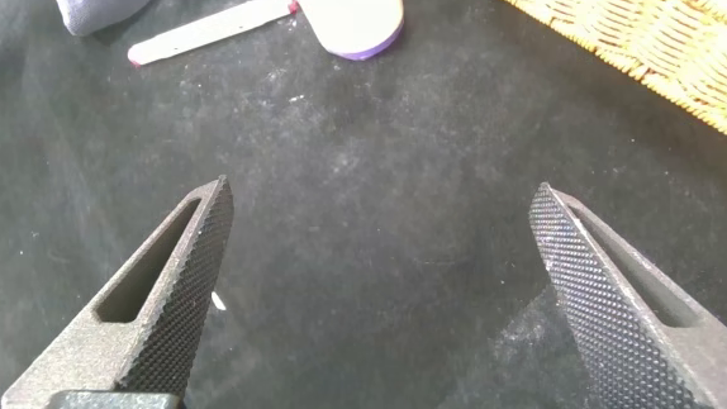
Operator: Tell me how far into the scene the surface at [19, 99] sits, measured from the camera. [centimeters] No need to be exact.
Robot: Roughly 39 cm from the viewpoint.
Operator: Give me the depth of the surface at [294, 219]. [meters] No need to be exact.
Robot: It's roughly 0.27 m from the lens.
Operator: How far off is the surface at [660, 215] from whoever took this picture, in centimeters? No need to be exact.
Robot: Somewhere near 21 cm.
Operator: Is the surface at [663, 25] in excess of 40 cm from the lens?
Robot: No.
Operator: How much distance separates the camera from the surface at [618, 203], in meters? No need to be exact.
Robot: Close to 0.22 m.
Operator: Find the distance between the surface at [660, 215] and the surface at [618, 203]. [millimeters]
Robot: roughly 19 mm
